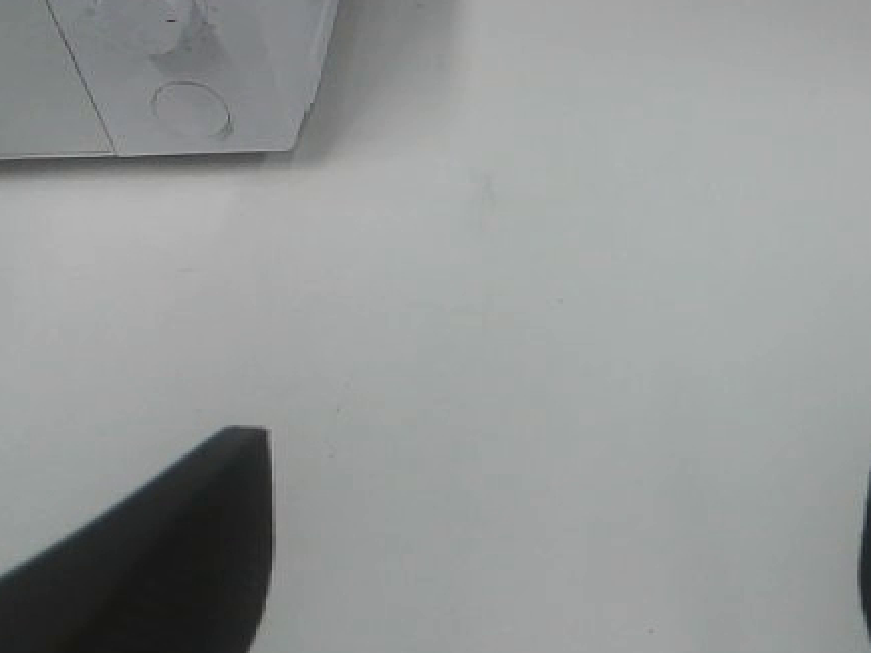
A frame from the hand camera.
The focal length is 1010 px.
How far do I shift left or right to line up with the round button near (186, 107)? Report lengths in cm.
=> 18.5 cm to the left.
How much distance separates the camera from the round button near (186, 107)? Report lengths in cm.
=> ~50.0 cm.
